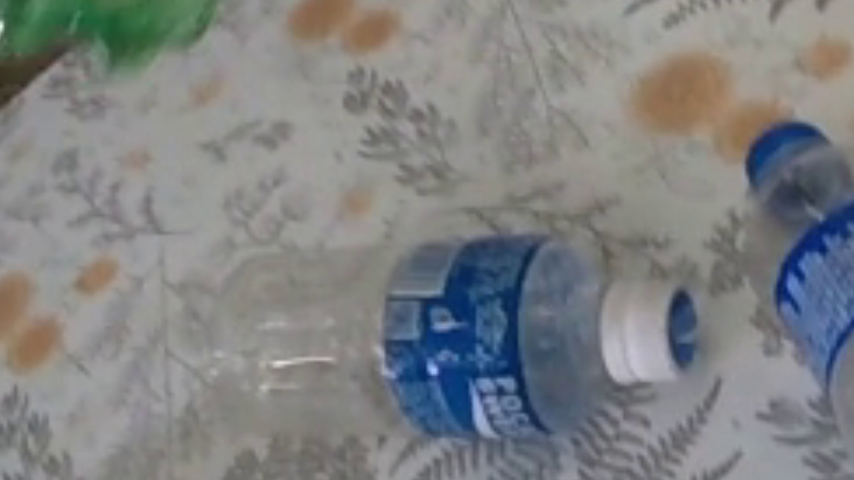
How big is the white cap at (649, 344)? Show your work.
True span ≈ 3.0 cm
Edges: (649, 282), (649, 383)
Apparent span = 383 − 282 = 101 px
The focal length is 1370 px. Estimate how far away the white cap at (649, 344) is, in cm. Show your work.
Depth = focal length × true span / apparent span = 1370 × 3.0 / 101 = 40.7 cm
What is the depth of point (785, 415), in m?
0.416
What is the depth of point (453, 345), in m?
0.412
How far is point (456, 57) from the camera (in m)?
0.596
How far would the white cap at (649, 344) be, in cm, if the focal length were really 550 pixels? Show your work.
Depth = focal length × true span / apparent span = 550 × 3.0 / 101 = 16.3 cm
